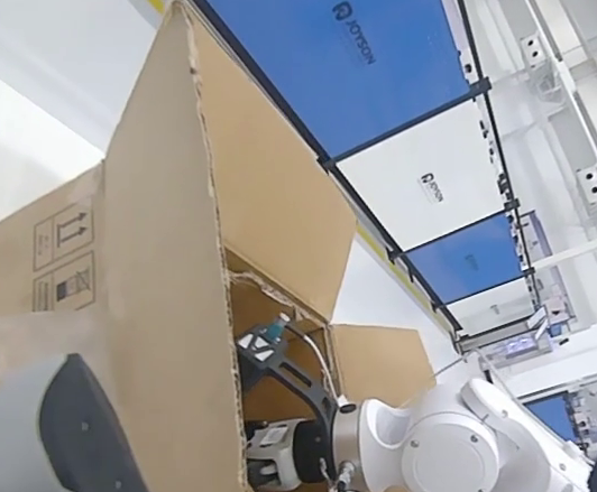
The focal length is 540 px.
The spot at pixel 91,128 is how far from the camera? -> 177.9 cm.
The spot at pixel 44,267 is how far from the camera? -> 33.9 cm.
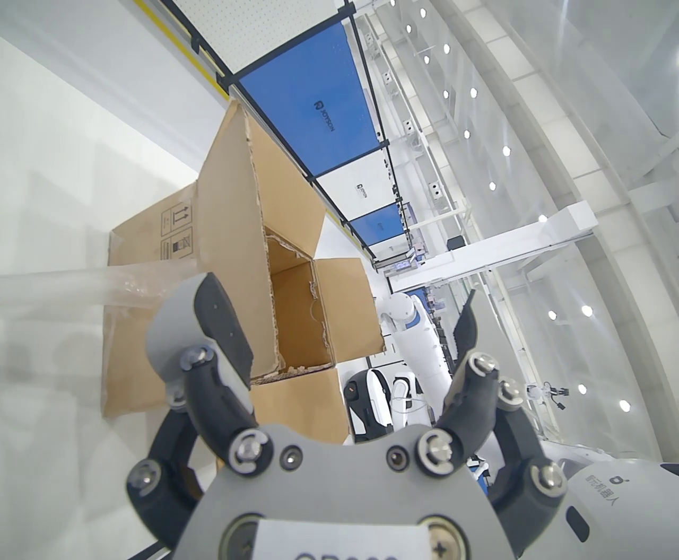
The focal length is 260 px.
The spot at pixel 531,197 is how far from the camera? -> 587.6 cm.
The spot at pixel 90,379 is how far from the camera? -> 26.4 cm.
